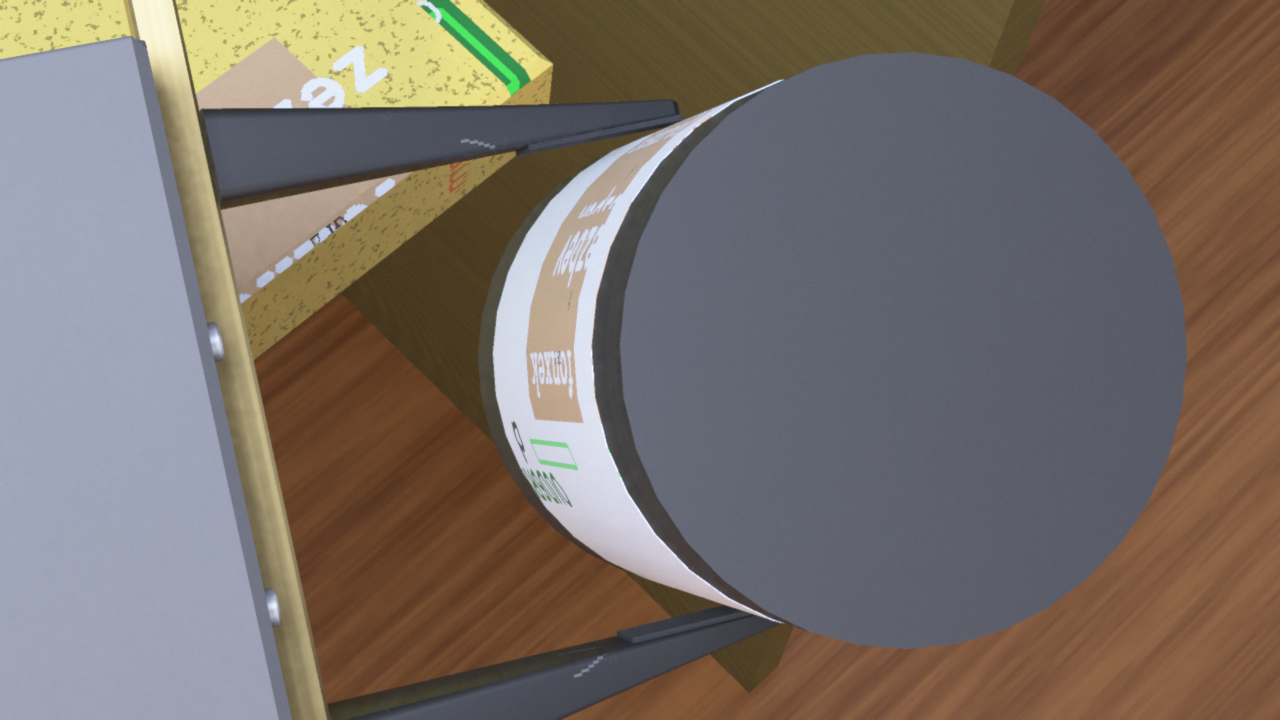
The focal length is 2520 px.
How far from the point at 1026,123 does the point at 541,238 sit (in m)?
0.080

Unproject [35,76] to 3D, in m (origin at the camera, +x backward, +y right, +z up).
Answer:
(-0.303, -0.073, 0.034)

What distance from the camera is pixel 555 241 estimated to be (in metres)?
0.328

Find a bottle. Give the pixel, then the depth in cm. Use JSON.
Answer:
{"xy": [845, 352], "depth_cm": 28.1}

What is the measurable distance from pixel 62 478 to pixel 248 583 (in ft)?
0.085

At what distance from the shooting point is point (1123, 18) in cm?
140.4

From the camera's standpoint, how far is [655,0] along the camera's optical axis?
848mm

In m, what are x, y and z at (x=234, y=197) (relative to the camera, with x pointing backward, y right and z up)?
(-0.324, -0.052, 0.021)

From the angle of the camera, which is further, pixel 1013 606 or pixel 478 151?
pixel 478 151

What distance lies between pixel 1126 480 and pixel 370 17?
0.863 feet

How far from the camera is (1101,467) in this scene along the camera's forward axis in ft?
0.944

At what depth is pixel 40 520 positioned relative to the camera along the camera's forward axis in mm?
303

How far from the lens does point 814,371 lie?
0.919 feet

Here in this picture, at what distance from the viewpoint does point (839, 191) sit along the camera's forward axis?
0.281 metres

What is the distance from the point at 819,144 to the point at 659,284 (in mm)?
24

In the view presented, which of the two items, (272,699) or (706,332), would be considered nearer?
(706,332)

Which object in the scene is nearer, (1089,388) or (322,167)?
(1089,388)

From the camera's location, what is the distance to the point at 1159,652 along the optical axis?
1232 millimetres
